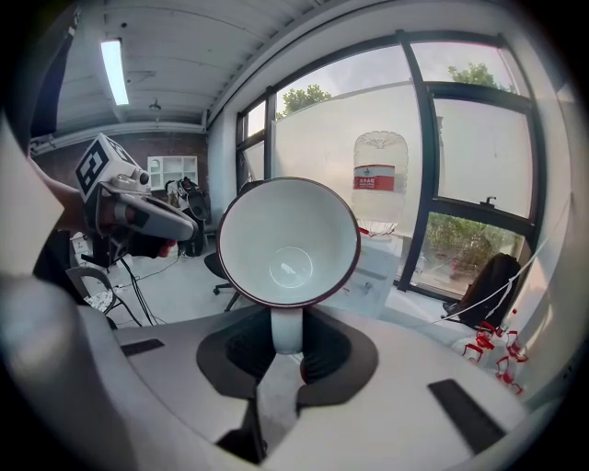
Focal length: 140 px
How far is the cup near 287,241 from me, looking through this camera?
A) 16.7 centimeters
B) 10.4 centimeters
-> B) 10.4 centimeters
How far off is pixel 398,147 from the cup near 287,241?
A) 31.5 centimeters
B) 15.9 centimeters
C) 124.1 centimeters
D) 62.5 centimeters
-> D) 62.5 centimeters
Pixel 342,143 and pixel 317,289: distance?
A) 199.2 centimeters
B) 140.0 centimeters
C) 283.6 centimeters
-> B) 140.0 centimeters
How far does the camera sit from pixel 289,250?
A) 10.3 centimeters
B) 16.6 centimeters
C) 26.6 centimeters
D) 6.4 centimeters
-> A) 10.3 centimeters
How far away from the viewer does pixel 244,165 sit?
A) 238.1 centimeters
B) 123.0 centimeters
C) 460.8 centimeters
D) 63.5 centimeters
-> A) 238.1 centimeters
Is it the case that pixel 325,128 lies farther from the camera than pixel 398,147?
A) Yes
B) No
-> A) Yes
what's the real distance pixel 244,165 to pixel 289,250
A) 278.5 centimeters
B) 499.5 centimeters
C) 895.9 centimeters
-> A) 278.5 centimeters
